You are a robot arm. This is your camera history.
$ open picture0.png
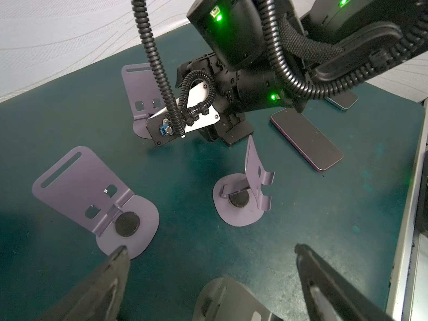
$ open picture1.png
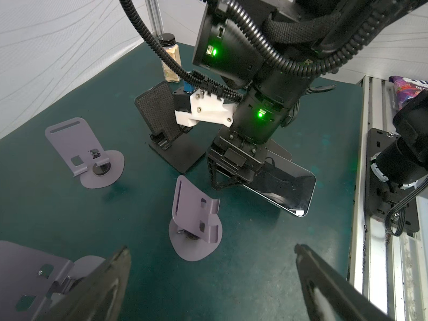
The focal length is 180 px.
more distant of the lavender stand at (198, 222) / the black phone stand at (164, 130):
The black phone stand.
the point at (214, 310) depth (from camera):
24 cm.
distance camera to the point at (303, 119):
42 cm.
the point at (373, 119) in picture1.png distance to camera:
41 cm.
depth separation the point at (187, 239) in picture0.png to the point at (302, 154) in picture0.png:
9 cm.
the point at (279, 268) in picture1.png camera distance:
27 cm.
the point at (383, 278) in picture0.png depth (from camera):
25 cm.
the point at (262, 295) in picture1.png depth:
25 cm.
